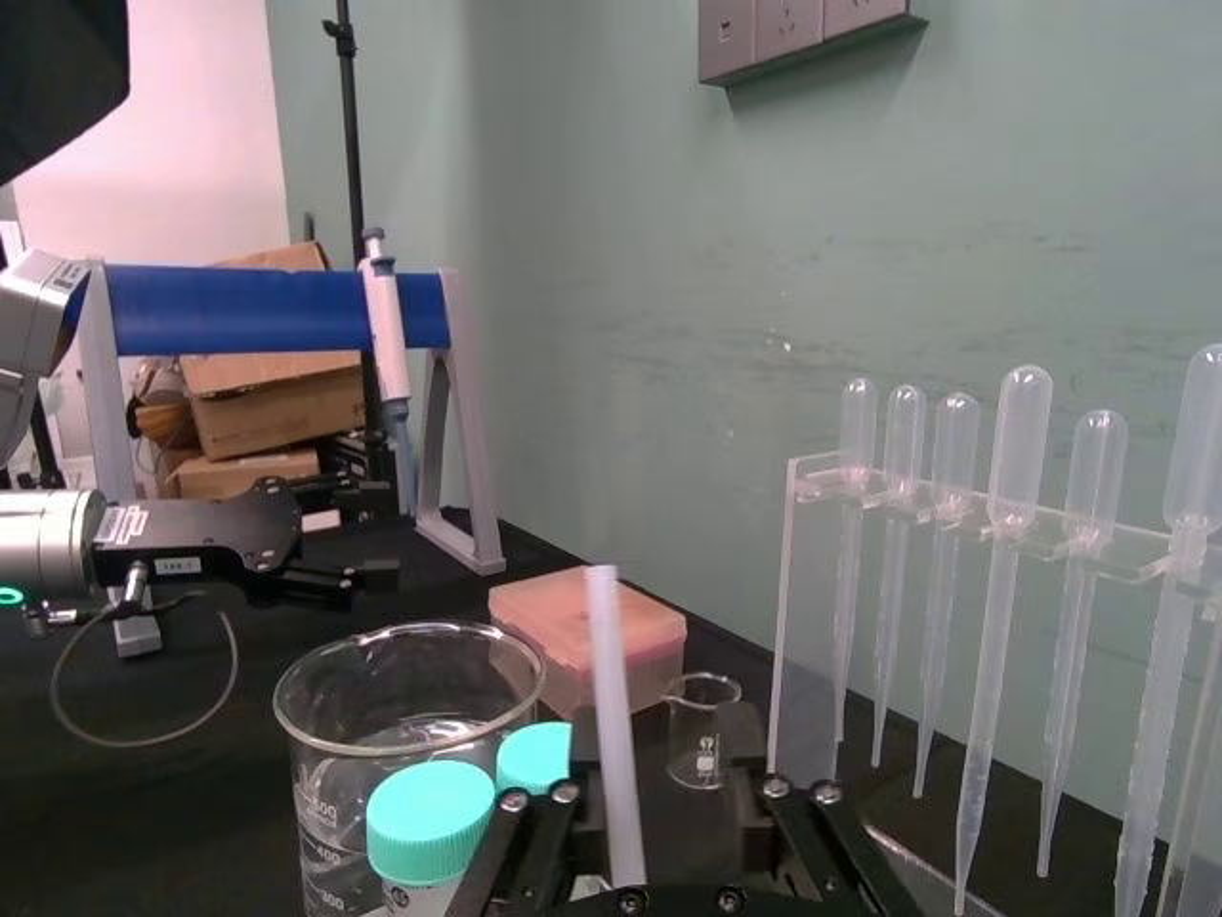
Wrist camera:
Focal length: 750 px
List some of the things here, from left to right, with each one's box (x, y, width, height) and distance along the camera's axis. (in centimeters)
- cardboard box: [172, 449, 147, 50]; 173.8 cm
- cardboard box: [181, 243, 184, 217]; 179.4 cm
- small glass beaker: [273, 623, 271, 294]; 29.3 cm
- black tripod stand: [323, 0, 70, 481]; 129.7 cm
- pink plastic box: [489, 567, 198, 151]; 48.1 cm
- small glass beaker: [663, 672, 80, 117]; 39.2 cm
- clear acrylic pipette rack: [769, 451, 453, 466]; 33.8 cm
- plastic transfer pipette: [832, 378, 46, 363]; 29.0 cm
- white micropipette: [871, 384, 55, 384]; 27.3 cm
- white micropipette: [913, 392, 67, 407]; 25.0 cm
- plastic transfer pipette: [955, 367, 97, 548]; 22.6 cm
- white micropipette: [1037, 411, 91, 466]; 21.6 cm
- plastic transfer pipette: [1115, 344, 107, 573]; 20.6 cm

